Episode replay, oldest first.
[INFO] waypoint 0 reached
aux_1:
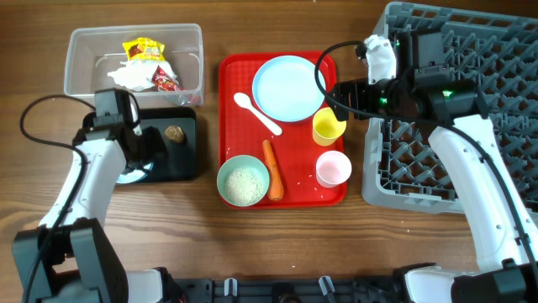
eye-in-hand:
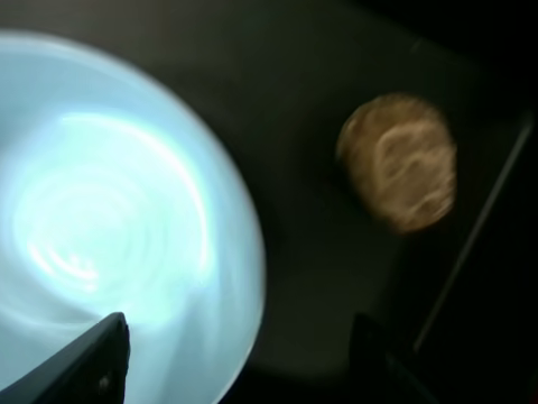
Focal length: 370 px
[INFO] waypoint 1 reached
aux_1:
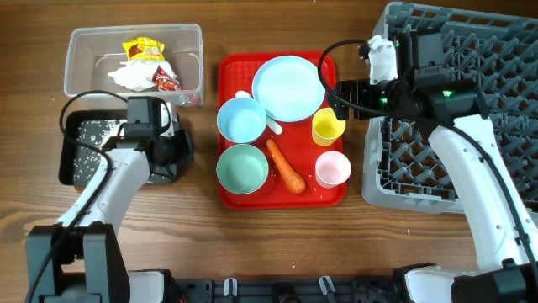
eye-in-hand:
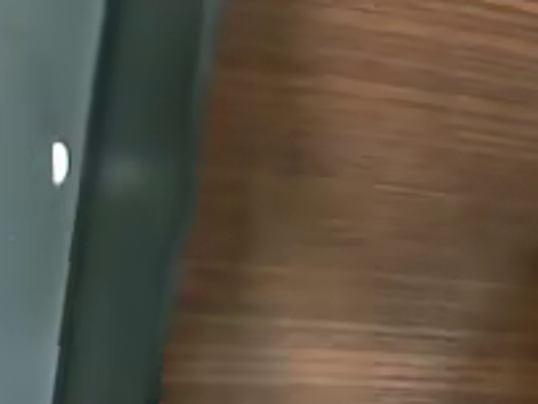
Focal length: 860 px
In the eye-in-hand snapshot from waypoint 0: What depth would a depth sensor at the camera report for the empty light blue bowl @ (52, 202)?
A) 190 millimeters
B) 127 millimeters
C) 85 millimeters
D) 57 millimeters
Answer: B)
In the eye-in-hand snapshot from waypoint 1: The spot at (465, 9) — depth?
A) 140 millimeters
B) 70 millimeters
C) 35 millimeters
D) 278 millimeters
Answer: A)
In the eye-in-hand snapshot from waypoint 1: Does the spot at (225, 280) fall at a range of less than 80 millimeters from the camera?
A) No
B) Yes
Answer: A)
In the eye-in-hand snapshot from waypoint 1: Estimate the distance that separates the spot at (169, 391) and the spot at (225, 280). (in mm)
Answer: 20 millimeters
